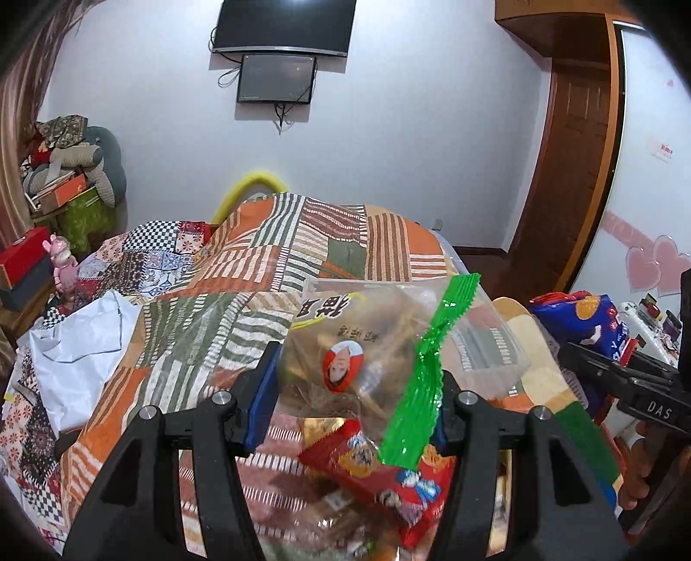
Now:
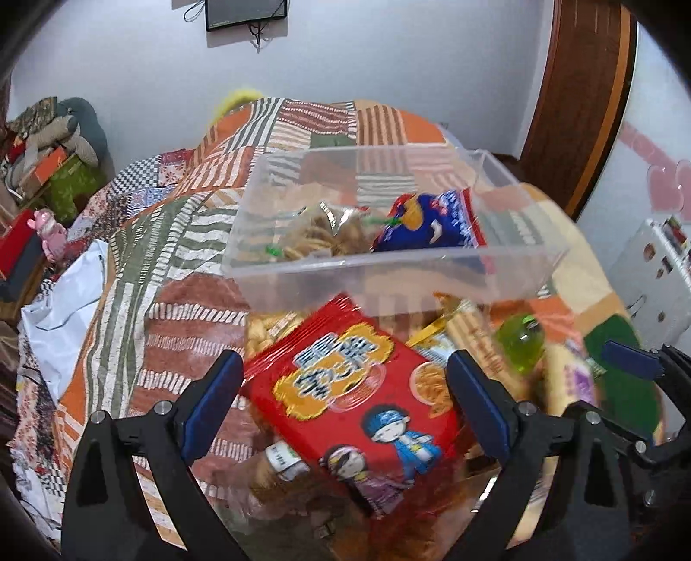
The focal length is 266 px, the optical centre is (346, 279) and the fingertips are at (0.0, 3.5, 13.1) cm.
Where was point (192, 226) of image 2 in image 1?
[238, 324]
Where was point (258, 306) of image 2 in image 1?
[311, 406]
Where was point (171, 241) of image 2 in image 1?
[221, 335]
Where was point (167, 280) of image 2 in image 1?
[219, 368]
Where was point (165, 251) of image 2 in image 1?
[216, 342]
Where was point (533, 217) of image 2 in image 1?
[509, 334]
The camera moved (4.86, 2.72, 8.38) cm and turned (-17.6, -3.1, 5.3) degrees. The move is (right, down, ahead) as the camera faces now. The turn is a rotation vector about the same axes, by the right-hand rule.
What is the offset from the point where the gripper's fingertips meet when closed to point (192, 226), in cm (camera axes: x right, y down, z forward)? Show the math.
Match in image 1: (238, 324)
Lens distortion: too large to triangulate
Depth ≈ 25.9 cm
Right of the camera ≈ -17.3 cm
Down from the camera ≈ -5.9 cm
From the fingertips = (right, down, depth) − fingertips = (-17.3, -5.9, 25.9) − (0.0, 3.5, 13.1) = (-17.3, -9.4, 12.8) cm
Between the fingers? no
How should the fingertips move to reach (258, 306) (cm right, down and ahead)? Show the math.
Match in image 1: (311, 406)
Lens distortion: small
Without the rotation = (311, 406) rotated by (17.6, 3.1, -5.3) degrees = (335, 317)
Shift in x = 335 − 258 = 77 px
Pixels from centre = 335 − 346 = -11 px
Depth = (focal length × move right − pixels from centre × move ahead) / shift = (266 × 4.86 − (-11) × 8.38) / 77 = (1292.76 − (-92.18)) / 77 = 1384.94 / 77 = 18.0 cm
Right of the camera ≈ -6.2 cm
Down from the camera ≈ 1.9 cm
From the fingertips = (right, down, depth) − fingertips = (-6.2, 1.9, 18.0) − (0.0, 3.5, 13.1) = (-6.2, -1.6, 4.9) cm
Between the fingers? no
